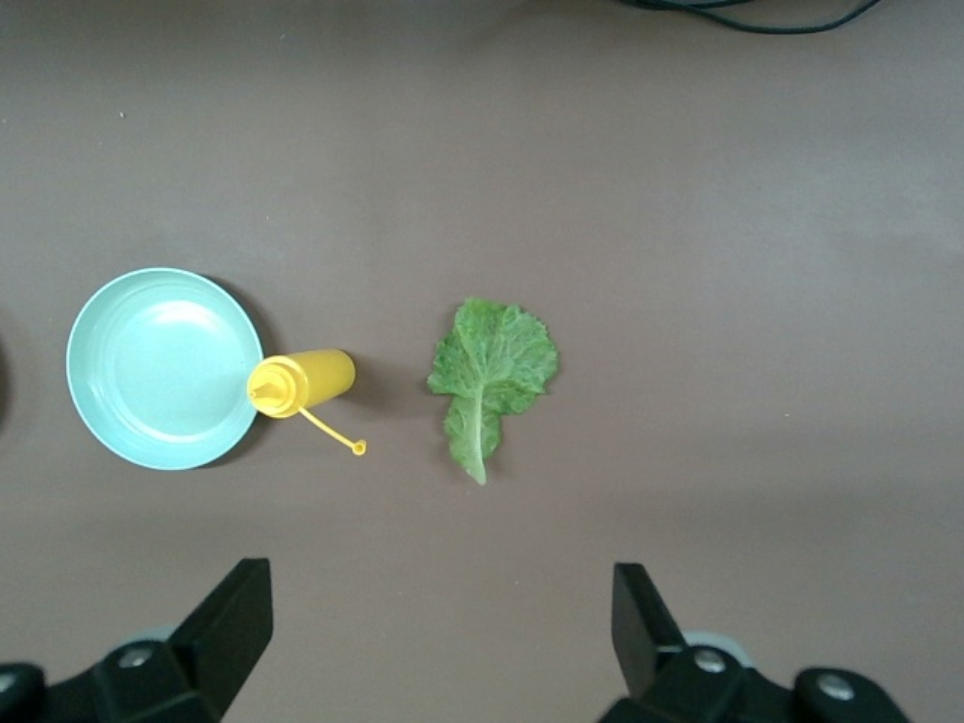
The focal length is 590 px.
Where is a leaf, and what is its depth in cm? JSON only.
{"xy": [497, 360], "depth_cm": 55.3}
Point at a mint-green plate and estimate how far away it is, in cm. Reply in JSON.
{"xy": [161, 347], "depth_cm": 58.5}
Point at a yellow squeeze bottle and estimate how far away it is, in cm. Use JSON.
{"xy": [292, 383], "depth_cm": 43.5}
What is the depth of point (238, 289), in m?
0.581
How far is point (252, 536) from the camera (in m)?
0.602
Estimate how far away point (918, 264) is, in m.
0.540
